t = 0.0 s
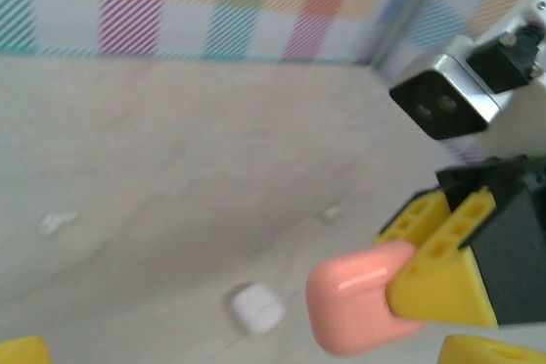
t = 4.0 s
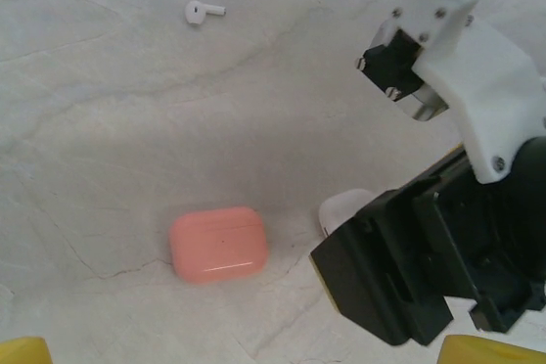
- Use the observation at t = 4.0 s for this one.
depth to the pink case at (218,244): 231 mm.
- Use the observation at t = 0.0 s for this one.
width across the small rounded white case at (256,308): 49 mm.
